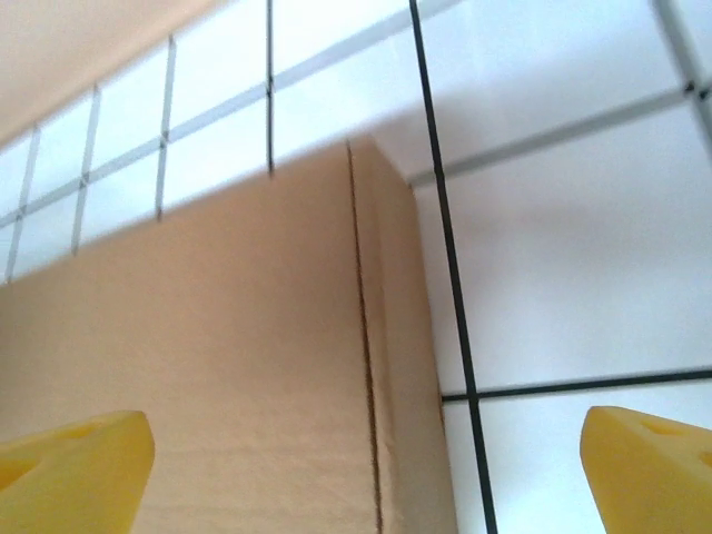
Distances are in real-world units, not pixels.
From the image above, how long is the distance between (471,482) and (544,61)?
0.180 m

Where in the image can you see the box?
(223, 366)

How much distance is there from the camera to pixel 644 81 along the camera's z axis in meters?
0.172

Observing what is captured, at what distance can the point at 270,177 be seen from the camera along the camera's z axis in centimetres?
18.7

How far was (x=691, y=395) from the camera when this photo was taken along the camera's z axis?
0.140 metres

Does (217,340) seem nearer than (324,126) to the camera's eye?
Yes

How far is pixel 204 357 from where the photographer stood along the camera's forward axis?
0.179m

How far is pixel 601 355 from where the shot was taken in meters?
0.155

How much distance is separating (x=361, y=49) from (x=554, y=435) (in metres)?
0.220

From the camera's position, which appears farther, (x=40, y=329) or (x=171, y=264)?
(x=40, y=329)

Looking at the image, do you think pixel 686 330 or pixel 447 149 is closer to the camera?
pixel 686 330

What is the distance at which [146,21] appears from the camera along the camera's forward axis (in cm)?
37.7

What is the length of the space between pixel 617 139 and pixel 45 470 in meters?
0.201

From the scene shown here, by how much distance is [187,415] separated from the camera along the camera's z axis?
17.5 centimetres

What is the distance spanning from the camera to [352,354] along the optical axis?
14.6 centimetres

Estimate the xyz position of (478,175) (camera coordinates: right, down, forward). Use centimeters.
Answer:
(5.5, -4.3, 19.6)

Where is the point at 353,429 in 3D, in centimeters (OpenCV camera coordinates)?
(-0.1, 5.0, 14.0)

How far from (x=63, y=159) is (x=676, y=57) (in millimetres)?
455
